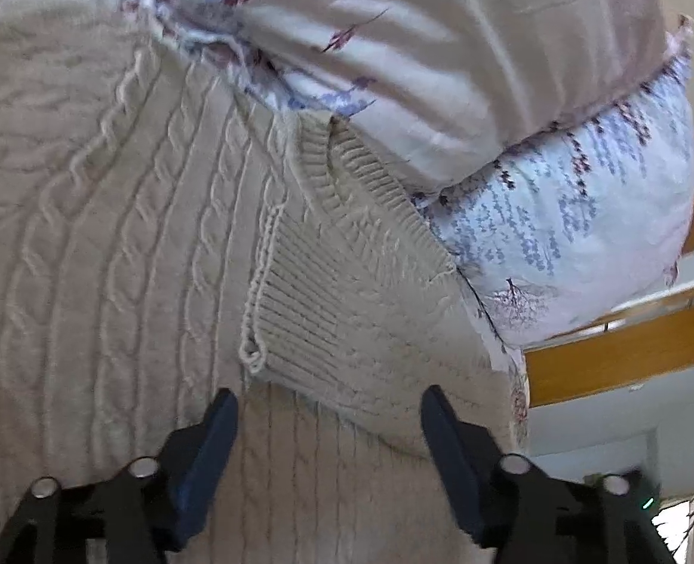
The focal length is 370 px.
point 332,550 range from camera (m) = 0.13
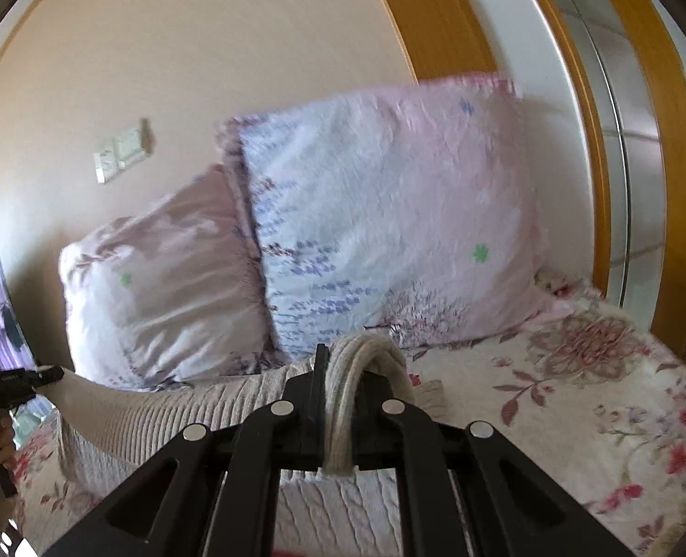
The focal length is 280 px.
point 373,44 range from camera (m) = 0.35
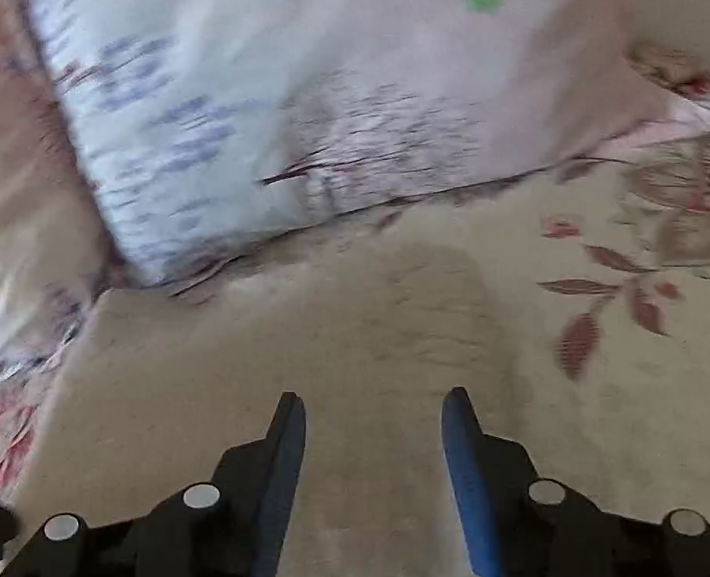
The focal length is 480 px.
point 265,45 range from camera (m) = 0.24
